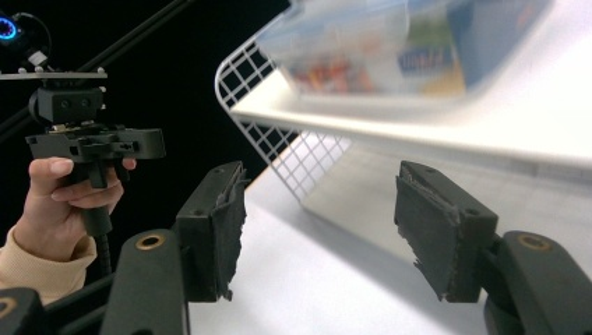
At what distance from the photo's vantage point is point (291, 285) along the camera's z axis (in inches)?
15.88

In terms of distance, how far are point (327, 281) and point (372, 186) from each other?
14.5 centimetres

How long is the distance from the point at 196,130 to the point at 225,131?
115 mm

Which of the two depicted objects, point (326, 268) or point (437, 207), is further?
point (326, 268)

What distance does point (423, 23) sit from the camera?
0.146m

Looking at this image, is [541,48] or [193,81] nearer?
[541,48]

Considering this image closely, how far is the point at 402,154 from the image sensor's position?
445mm

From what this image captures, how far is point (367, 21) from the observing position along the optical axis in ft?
0.545

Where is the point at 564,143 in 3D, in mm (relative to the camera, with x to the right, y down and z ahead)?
(107, -10, 120)

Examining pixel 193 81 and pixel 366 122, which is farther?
pixel 193 81

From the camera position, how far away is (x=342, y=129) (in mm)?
220

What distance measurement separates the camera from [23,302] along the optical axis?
52 mm

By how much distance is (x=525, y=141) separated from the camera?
0.130m

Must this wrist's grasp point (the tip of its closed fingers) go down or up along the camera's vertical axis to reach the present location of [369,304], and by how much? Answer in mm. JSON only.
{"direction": "down", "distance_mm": 143}

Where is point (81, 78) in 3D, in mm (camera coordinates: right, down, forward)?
(-216, -89, 304)

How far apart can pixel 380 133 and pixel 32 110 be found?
1.023 feet

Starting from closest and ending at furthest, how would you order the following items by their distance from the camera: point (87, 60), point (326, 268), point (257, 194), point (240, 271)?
point (326, 268) → point (240, 271) → point (257, 194) → point (87, 60)

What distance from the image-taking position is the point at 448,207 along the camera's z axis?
2.92 inches

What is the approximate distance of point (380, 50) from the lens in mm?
177

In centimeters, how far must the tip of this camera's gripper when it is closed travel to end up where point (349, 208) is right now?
32.5

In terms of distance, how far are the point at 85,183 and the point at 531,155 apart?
342 mm

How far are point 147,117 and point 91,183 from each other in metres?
0.887

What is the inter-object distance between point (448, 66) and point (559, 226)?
0.725ft

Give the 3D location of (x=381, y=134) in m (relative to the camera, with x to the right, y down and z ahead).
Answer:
(0.054, -0.020, 0.189)

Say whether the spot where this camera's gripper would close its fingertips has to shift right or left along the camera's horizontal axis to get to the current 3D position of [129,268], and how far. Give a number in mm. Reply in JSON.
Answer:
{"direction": "left", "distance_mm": 41}

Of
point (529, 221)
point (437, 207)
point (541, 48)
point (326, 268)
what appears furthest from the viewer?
point (326, 268)

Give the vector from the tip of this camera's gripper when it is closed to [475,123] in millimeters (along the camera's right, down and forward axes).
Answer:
(83, -29, 41)
